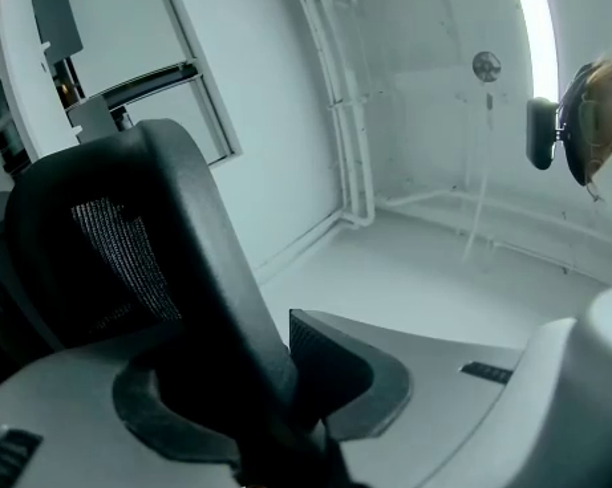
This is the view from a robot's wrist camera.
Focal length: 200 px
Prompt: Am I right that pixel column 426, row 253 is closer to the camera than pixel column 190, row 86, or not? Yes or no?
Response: no

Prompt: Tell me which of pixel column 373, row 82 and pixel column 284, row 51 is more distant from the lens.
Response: pixel column 373, row 82

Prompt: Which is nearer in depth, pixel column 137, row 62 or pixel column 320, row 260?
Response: pixel column 137, row 62

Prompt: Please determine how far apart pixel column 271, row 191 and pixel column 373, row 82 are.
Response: roughly 1.64 metres

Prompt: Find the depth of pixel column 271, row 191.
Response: roughly 1.69 metres

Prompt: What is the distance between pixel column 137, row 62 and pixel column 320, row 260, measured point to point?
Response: roughly 2.41 metres

